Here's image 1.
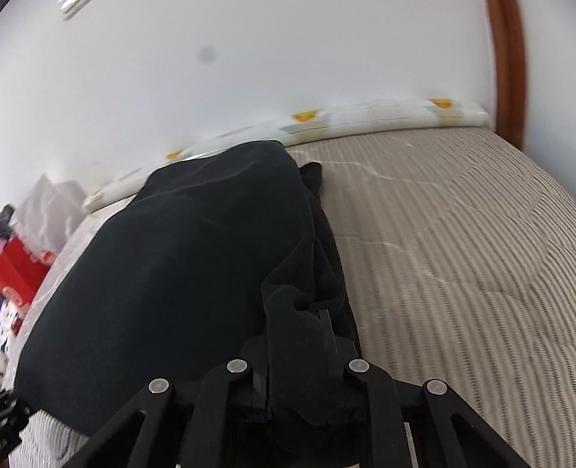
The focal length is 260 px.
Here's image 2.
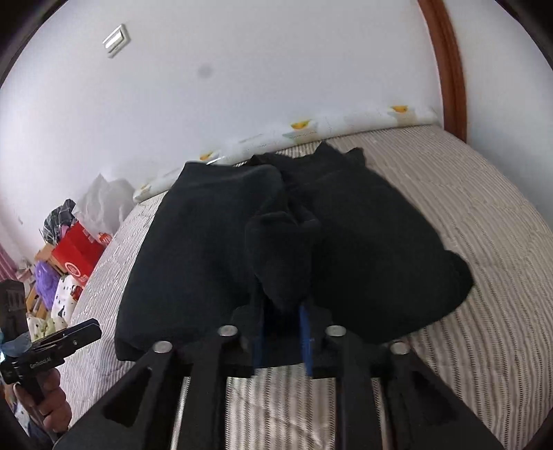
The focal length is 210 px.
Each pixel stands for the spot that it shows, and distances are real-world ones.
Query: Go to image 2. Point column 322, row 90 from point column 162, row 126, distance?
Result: ~434 mm
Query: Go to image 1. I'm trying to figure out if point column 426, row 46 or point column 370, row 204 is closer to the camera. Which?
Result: point column 370, row 204
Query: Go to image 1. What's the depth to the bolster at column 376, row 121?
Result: ~372 mm
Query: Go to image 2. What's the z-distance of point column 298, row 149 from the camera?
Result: ~444 mm
